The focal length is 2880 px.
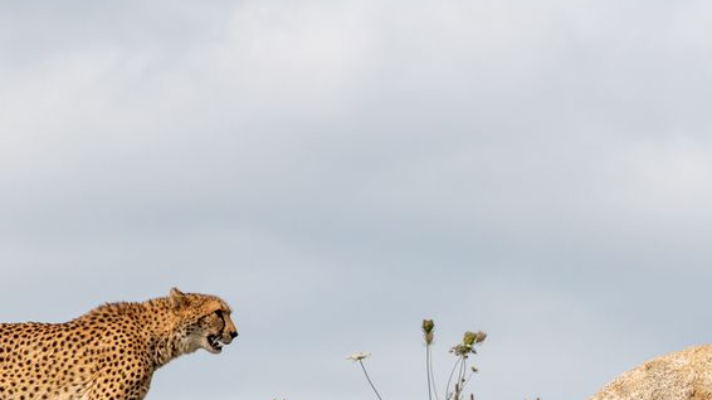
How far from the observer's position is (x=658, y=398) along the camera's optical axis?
20.5 meters

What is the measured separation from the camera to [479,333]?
14707mm

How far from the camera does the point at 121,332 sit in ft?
88.4

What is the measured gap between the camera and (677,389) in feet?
67.4

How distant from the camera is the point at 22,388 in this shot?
2643 cm

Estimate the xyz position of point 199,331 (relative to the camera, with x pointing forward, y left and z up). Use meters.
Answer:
(27.68, 1.50, -1.26)

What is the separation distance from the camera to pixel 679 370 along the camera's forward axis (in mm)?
20782

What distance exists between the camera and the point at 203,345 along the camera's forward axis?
91.5 feet

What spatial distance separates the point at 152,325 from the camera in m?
27.2

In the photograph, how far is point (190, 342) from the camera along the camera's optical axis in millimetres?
27677
